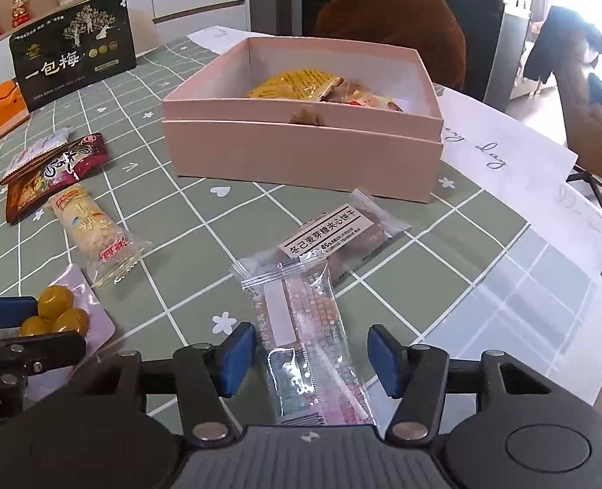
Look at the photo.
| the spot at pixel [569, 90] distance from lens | 116.7 centimetres. |
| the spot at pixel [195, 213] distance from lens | 23.0 centimetres. |
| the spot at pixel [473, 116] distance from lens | 32.1 centimetres. |
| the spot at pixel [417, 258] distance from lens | 20.1 centimetres. |
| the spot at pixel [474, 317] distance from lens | 17.1 centimetres. |
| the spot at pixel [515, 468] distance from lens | 3.9 centimetres. |
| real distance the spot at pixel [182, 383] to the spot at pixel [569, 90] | 193.7 centimetres. |
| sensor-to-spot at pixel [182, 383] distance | 7.2 centimetres. |
